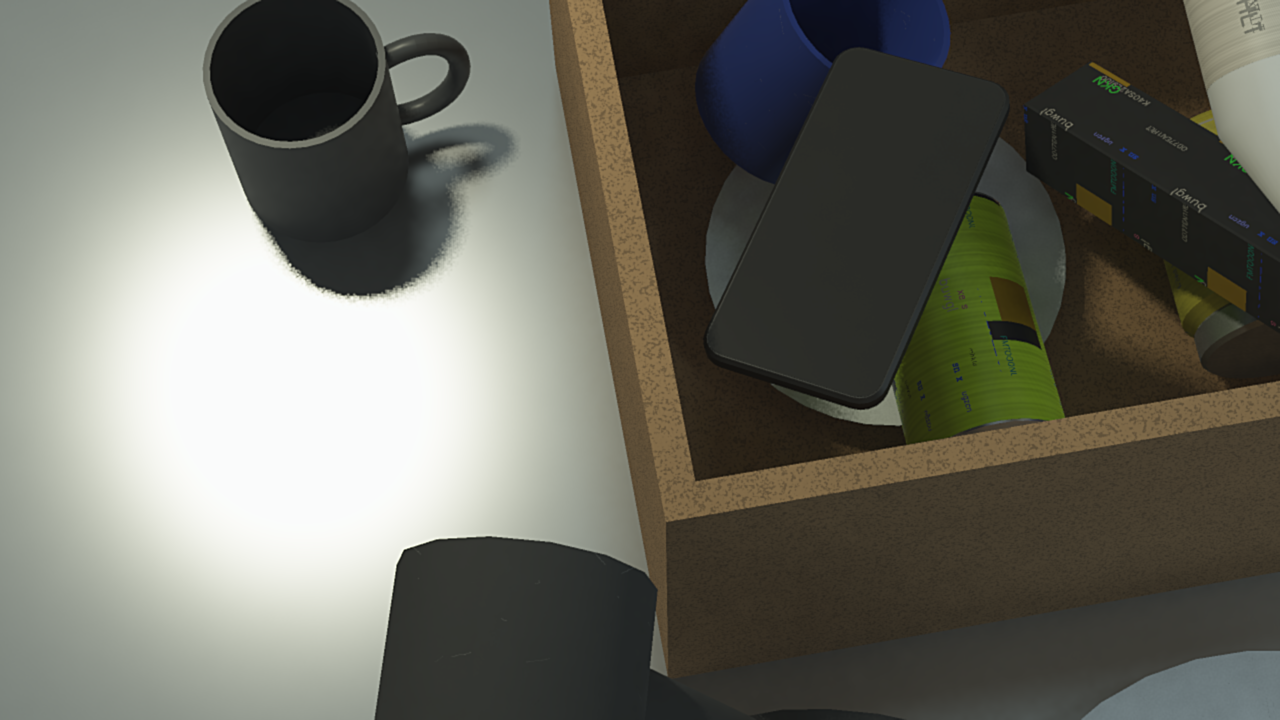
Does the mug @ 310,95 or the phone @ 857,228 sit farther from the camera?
The mug.
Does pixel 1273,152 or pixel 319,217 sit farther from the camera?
Pixel 319,217.
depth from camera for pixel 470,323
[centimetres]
109.7 centimetres.
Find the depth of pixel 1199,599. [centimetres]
104.5 centimetres.
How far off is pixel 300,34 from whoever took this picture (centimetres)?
108.5 centimetres.
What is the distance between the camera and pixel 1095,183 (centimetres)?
103.1 centimetres.
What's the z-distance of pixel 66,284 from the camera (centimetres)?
110.7 centimetres.
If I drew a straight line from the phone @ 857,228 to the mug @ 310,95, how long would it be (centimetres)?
32.8 centimetres.
